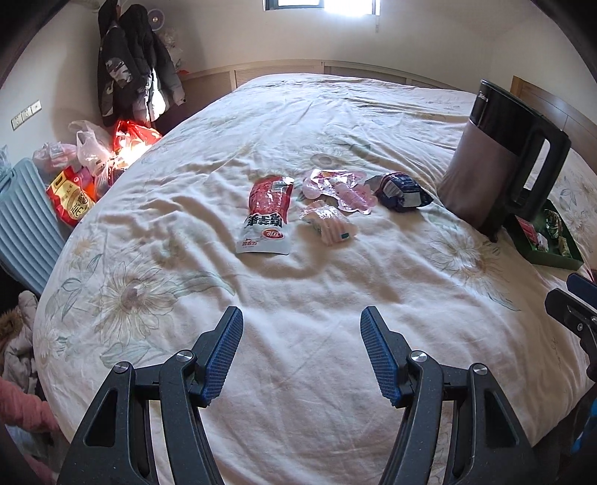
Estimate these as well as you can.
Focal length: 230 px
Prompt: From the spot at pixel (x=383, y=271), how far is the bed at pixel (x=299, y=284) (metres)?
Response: Best guess: 0.090 m.

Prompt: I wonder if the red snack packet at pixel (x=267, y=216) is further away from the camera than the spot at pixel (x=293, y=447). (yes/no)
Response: Yes

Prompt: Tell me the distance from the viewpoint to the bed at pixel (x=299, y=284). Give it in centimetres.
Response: It's about 23.1 cm away.

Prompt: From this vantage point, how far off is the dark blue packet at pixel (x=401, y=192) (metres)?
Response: 0.283 m, roughly.

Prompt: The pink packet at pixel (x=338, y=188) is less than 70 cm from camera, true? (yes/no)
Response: Yes

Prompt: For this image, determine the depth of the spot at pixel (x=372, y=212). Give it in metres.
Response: The camera is 0.292 m from the spot at pixel (x=372, y=212).

